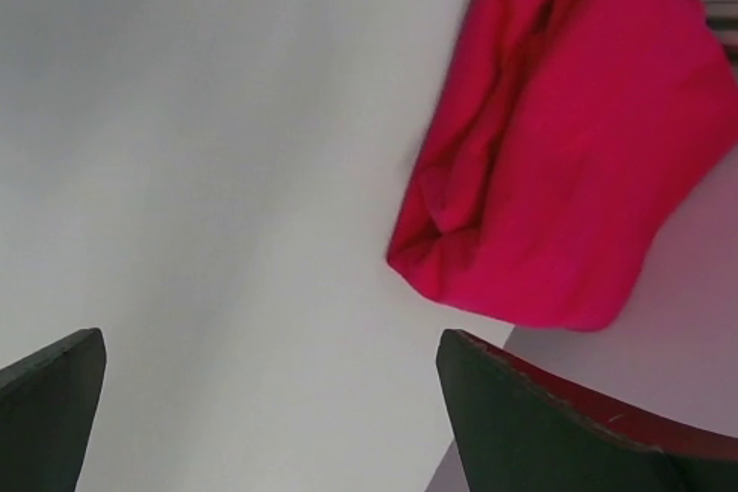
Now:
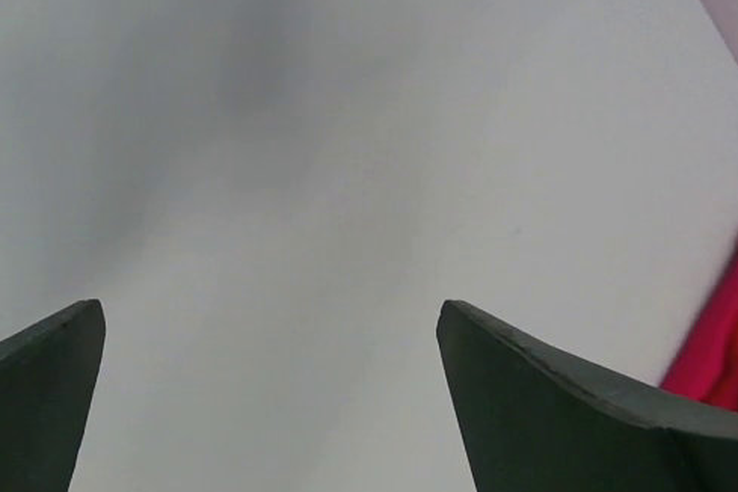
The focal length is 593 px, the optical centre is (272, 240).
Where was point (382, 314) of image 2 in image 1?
[36, 37]
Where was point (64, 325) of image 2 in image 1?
on the gripper
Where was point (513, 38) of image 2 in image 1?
out of view
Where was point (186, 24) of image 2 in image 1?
out of view
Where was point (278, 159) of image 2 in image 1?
out of view
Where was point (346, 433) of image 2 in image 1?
[47, 186]
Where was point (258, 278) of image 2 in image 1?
out of view
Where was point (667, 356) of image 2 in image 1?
[438, 46]
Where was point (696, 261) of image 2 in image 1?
out of view
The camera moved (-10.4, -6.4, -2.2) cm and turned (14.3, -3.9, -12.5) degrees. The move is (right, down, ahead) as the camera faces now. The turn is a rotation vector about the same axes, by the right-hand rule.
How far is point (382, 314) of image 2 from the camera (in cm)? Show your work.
Same point in image 1: (36, 37)
Lens distortion: small
Without the rotation = (36, 37) rotated by (-14.3, 3.9, 12.5) degrees = (124, 156)
Disparity in x = 124 - 382 = -258 px
Pixels from centre = 124 - 272 = -148 px
Depth = (focal length × move right - pixels from centre × move ahead) / disparity = (593 × (-10.4) - (-148) × (-2.2)) / (-258) = (-6167.2 - 325.6) / (-258) = -6492.8 / (-258) = 25.2 cm
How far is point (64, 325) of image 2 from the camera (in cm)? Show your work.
Same point in image 1: it moves with the camera, so can't triangulate
Estimated depth ≈ 11.8 cm
